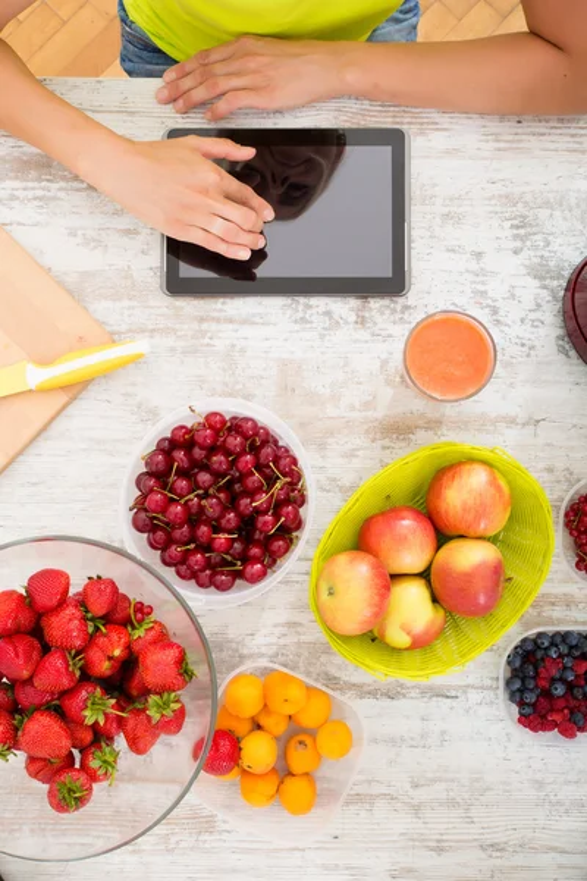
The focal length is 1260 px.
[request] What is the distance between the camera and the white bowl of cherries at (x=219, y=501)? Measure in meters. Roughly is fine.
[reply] Roughly 1.2 m from the viewpoint.
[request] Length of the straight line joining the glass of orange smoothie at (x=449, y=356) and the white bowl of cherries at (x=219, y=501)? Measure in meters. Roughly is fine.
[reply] It's about 0.3 m.
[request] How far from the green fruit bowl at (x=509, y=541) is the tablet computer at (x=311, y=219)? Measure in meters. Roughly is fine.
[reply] roughly 0.4 m
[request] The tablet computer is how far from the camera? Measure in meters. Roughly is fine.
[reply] Roughly 1.3 m from the viewpoint.
